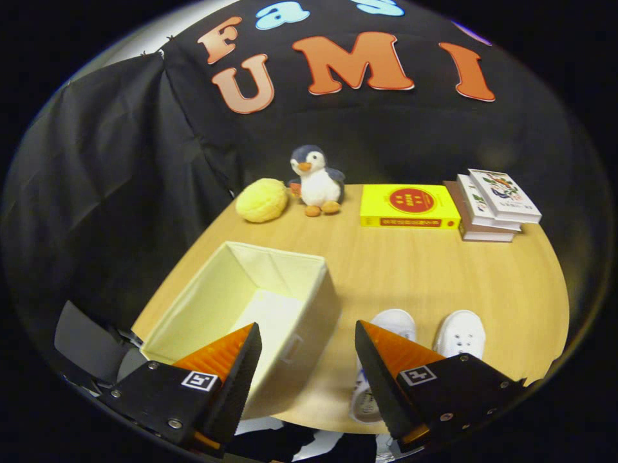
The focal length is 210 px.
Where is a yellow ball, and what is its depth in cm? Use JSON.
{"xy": [262, 200], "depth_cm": 59.2}
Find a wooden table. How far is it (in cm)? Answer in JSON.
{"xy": [412, 269], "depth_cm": 38.4}
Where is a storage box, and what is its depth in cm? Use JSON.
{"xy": [246, 302], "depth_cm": 39.1}
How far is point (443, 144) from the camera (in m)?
0.525
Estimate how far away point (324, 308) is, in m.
0.261
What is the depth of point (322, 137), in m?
0.713
